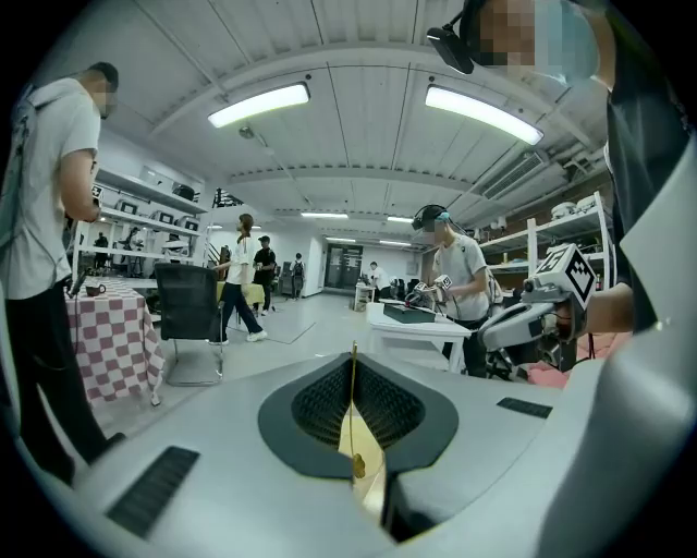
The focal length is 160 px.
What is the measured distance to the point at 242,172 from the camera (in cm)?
283.8

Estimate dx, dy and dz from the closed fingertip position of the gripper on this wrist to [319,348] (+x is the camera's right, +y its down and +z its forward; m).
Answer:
(-0.442, 0.974, 2.086)

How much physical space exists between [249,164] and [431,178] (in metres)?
3.459

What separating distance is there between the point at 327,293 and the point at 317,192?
3.254m

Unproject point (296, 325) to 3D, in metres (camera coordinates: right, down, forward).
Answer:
(-1.029, 0.952, 3.001)

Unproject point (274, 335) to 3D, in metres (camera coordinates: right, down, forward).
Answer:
(-1.193, 0.940, 2.387)

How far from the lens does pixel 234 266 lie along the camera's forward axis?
1.746m

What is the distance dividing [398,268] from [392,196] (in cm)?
226.7

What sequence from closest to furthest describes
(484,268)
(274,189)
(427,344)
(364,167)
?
(484,268) < (427,344) < (364,167) < (274,189)

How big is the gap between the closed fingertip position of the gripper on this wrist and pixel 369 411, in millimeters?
40

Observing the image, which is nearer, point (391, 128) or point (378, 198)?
point (391, 128)

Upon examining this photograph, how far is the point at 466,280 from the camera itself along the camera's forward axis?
38.01 inches

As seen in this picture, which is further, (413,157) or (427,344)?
(413,157)

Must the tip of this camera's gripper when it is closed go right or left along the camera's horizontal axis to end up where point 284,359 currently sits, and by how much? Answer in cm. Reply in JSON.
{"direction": "left", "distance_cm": 78.6}

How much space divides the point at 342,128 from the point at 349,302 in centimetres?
469.5

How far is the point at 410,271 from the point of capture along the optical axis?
16.478ft

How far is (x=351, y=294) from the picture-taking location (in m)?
5.454

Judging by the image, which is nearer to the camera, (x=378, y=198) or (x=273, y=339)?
(x=273, y=339)

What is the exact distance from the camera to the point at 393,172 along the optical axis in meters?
2.590

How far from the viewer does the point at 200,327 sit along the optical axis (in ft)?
3.282

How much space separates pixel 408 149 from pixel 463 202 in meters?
2.026

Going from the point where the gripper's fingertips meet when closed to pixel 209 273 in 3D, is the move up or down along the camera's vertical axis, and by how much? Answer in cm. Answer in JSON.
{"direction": "up", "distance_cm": 7.5}

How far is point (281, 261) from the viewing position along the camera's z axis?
519.3 centimetres

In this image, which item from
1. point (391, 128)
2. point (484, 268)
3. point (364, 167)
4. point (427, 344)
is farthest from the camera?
point (364, 167)

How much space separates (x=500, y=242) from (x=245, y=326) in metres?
4.597

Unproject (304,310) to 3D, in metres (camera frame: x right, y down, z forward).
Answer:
(-1.230, 0.917, 4.262)

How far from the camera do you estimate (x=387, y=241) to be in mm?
4872
